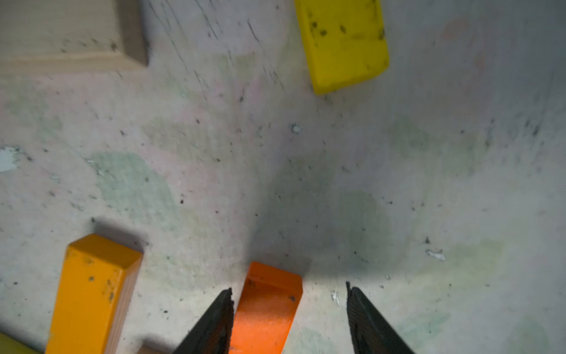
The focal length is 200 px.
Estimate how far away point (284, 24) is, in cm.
8.8
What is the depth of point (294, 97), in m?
0.093
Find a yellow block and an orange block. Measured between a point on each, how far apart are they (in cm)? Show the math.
Yellow block: pixel (342, 31), depth ~ 7.6 cm
Orange block: pixel (272, 293), depth ~ 9.5 cm
Offset across the image ~ 10.7 cm
Depth offset = 9.5 - 7.6 = 1.9 cm
Distance = sqrt(offset across the image**2 + depth offset**2) = sqrt(10.7**2 + 1.9**2) = 10.9 cm
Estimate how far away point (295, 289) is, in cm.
9.7
